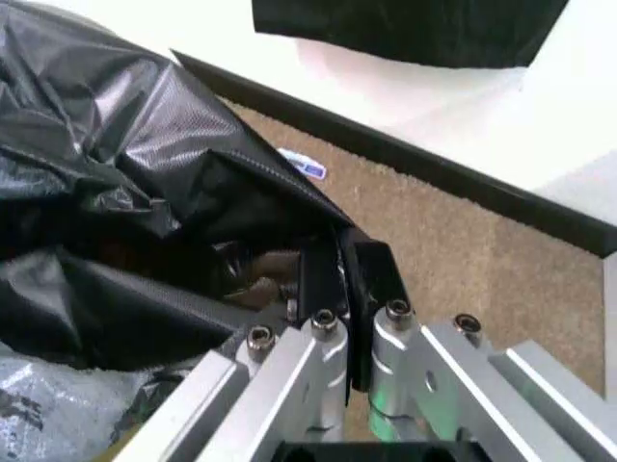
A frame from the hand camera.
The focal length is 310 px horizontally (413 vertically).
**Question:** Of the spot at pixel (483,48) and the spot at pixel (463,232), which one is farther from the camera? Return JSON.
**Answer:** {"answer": "spot at pixel (463,232)"}

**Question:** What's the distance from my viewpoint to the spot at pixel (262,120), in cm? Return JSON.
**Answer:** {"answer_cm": 59.2}

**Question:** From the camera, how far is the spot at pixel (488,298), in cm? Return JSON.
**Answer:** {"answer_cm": 47.8}

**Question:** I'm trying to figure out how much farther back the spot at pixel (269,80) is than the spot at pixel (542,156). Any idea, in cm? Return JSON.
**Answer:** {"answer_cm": 10.3}

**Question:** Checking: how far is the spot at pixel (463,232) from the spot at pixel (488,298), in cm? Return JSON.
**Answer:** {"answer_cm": 8.9}

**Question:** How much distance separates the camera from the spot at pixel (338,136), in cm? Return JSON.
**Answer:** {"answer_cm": 55.5}

